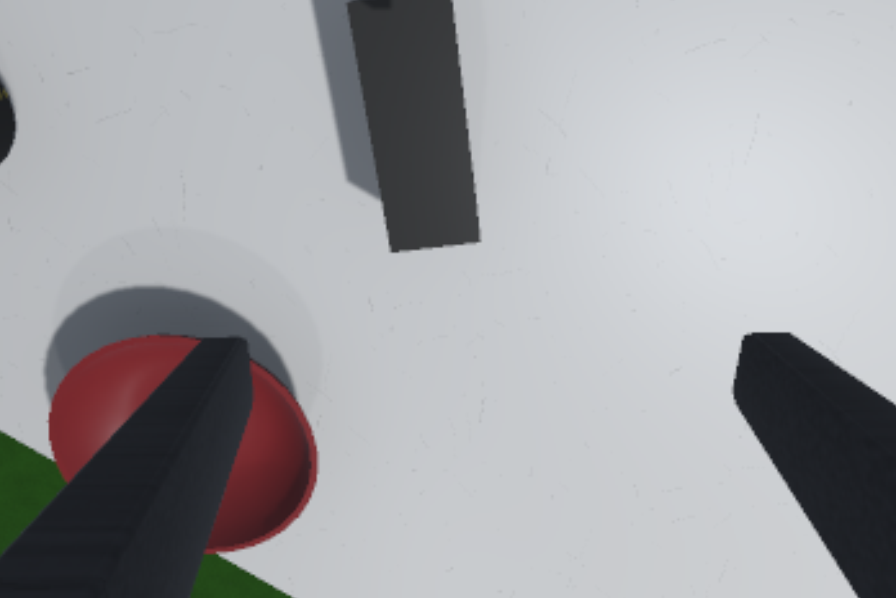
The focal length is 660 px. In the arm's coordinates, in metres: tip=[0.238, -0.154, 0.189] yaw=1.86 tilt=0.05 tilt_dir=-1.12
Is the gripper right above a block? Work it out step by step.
Block: at (415, 117)
Going straight down, the gripper lands at: (467, 114)
Gap right in the picture ≈ -0.016 m
Gap up in the picture ≈ 0.008 m
Picture right, in the arm's axes = (cos(yaw), sin(yaw)) = (cos(1.86), sin(1.86)) = (-0.285, 0.958)
Picture up, in the arm's axes = (-sin(yaw), cos(yaw)) = (-0.958, -0.285)
Move = gap right * picture right + gap up * picture up = -0.016 * (-0.285, 0.958) + 0.008 * (-0.958, -0.285) = (-0.003, -0.018) m
Goal = tip + move = (0.238, -0.154) + (-0.003, -0.018) = (0.235, -0.172) m
Distance to move = sqrt((-0.003)^2 + (-0.018)^2) = 0.018 m
Lined up (within 0.02 m)? 0.018 < 0.02, so yes
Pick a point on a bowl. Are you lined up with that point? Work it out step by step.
Bowl: at (263, 457)
Going straight down, the gripper lands at: (467, 114)
Gap right in the picture ≈ -0.089 m
Gap up in the picture ≈ -0.156 m
Picture right, in the arm's axes = (cos(yaw), sin(yaw)) = (cos(1.86), sin(1.86)) = (-0.285, 0.958)
Picture up, in the arm's axes = (-sin(yaw), cos(yaw)) = (-0.958, -0.285)
Move = gap right * picture right + gap up * picture up = -0.089 * (-0.285, 0.958) + (-0.156) * (-0.958, -0.285) = (0.175, -0.041) m
Goal = tip + move = (0.238, -0.154) + (0.175, -0.041) = (0.413, -0.195) m
Distance to move = sqrt(0.175^2 + (-0.041)^2) = 0.180 m
Lined up (within 0.02 m)? 0.180 >= 0.02, so no
